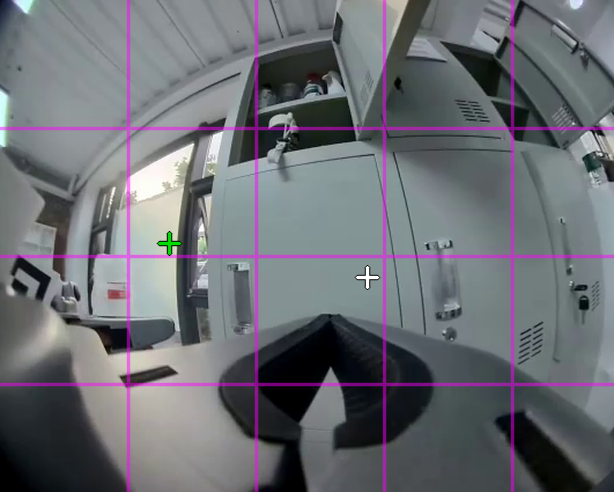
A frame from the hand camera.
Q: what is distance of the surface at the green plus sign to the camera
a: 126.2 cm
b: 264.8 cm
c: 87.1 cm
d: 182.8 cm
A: a
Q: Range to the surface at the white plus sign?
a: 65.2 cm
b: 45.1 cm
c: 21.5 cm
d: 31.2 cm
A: c
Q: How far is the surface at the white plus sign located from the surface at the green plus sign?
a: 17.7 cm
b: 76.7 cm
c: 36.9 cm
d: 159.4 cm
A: d
